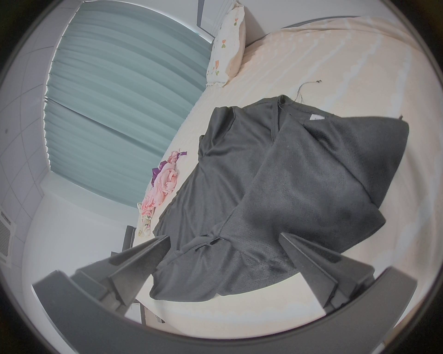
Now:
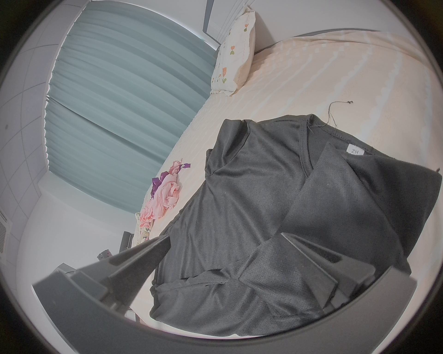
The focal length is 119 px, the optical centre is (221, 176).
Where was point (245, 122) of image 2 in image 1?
[231, 108]
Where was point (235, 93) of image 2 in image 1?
[227, 84]
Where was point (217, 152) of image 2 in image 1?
[208, 136]
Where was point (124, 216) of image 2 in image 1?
[127, 210]
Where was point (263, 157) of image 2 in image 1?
[243, 136]
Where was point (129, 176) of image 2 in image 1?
[130, 171]
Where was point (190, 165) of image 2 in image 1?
[186, 153]
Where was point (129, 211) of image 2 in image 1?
[131, 206]
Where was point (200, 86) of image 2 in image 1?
[197, 80]
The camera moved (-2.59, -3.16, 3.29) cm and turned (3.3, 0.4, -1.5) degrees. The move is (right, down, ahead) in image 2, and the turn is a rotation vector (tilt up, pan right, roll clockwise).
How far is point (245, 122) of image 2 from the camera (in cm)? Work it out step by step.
Match in image 1: (231, 108)
Lens distortion: too large to triangulate
Depth ≈ 24.5 cm
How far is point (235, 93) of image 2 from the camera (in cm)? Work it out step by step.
Match in image 1: (227, 84)
Lens distortion: too large to triangulate
Depth ≈ 44.9 cm
